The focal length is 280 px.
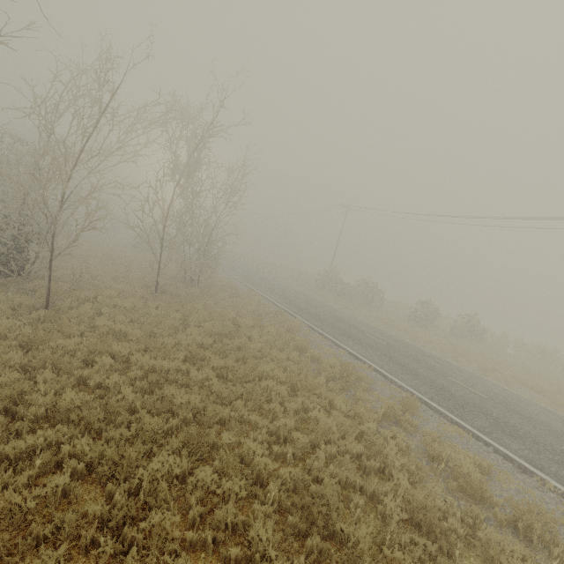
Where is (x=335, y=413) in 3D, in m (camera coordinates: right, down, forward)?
(1.59, 3.94, 8.43)

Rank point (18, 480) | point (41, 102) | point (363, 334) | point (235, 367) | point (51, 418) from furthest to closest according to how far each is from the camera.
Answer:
point (363, 334)
point (41, 102)
point (235, 367)
point (51, 418)
point (18, 480)

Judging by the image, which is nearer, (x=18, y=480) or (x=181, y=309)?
(x=18, y=480)

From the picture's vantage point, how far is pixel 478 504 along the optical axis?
639cm

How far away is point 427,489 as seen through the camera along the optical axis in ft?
21.8

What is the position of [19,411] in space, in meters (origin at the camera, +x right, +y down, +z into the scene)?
(-5.34, 2.63, 5.75)

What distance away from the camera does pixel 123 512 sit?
418 cm

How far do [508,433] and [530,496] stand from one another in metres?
2.99

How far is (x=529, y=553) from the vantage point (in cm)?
543

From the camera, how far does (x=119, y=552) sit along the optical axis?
396 cm

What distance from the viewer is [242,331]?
45.1ft

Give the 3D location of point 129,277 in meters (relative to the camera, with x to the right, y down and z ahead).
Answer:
(-10.68, -0.34, 19.81)

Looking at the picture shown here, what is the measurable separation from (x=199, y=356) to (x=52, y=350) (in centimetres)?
425

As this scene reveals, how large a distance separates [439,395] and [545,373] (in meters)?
15.3

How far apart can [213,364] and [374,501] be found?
585 centimetres

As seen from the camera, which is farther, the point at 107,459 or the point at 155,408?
the point at 155,408

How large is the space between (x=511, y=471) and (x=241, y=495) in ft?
25.9

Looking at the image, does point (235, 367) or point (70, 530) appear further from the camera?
point (235, 367)

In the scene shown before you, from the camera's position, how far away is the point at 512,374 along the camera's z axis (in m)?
16.9

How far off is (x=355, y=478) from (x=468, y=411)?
23.1ft

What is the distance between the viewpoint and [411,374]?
13.2 m

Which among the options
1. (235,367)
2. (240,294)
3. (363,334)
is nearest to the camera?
(235,367)
